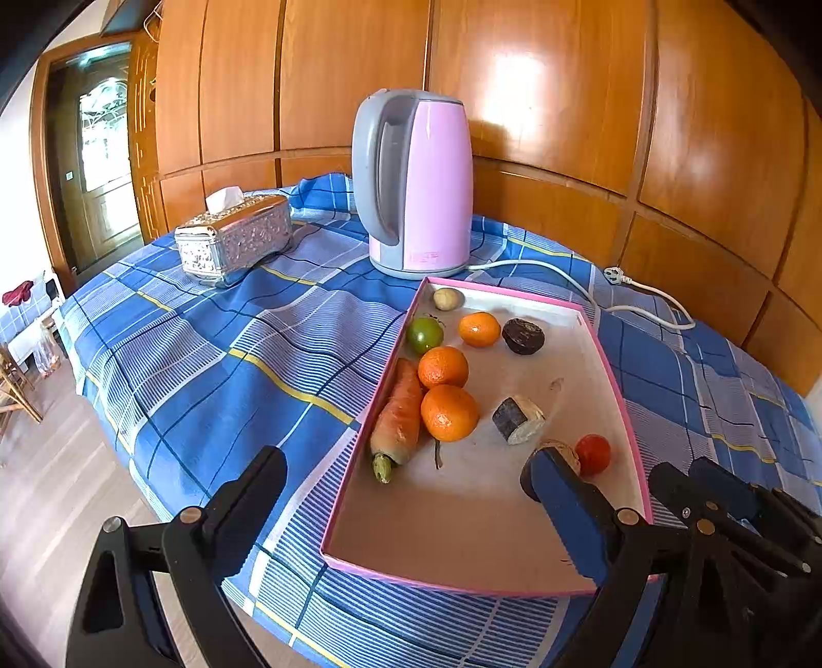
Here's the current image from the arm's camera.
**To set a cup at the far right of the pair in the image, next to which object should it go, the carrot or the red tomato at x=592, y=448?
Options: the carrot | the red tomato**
the red tomato

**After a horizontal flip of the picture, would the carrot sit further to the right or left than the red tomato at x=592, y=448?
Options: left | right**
right

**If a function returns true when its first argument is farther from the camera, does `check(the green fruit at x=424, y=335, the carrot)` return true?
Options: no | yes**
yes

